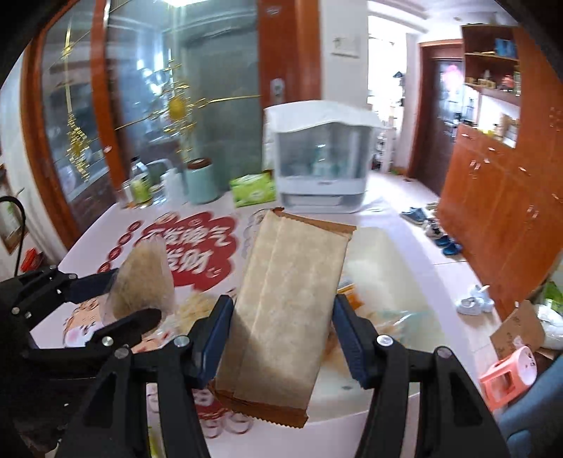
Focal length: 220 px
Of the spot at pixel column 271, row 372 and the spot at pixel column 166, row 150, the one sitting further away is the spot at pixel column 166, row 150.
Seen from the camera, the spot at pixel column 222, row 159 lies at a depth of 706 millimeters.
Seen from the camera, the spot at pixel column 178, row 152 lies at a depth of 670 millimeters.
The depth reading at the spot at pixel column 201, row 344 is 75 millimeters.
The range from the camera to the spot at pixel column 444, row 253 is 1469 millimeters.
